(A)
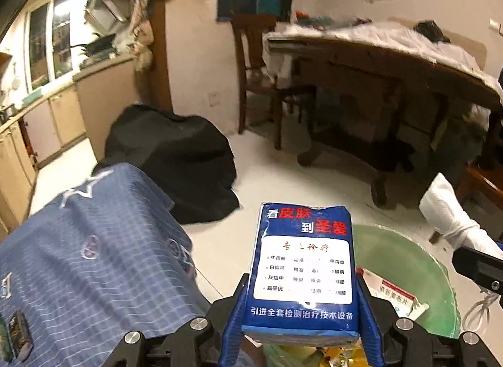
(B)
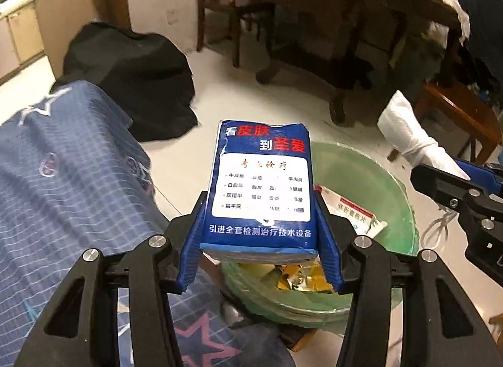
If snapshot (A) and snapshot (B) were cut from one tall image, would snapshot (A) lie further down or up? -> up
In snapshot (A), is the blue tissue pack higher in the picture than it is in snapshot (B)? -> no
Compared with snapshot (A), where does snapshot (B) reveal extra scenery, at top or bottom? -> bottom
